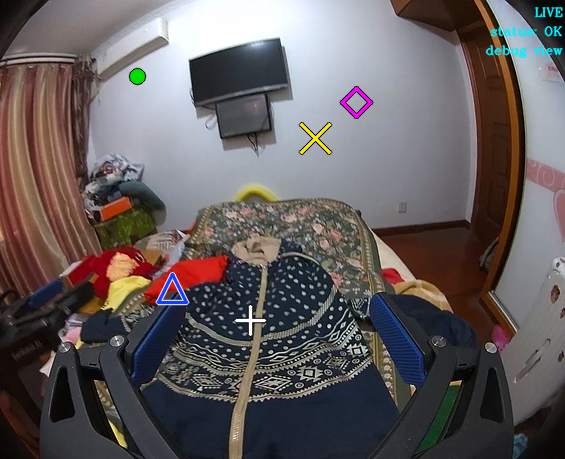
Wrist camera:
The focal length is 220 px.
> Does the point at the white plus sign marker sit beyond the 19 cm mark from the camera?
yes
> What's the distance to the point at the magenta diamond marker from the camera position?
The camera is 136.1 cm from the point at the magenta diamond marker.
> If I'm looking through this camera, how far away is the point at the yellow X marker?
Roughly 151.7 cm.
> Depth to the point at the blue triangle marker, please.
54.0 cm.
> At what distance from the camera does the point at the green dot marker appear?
That's 131.6 cm.
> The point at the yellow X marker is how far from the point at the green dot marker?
My estimate is 175.3 cm.
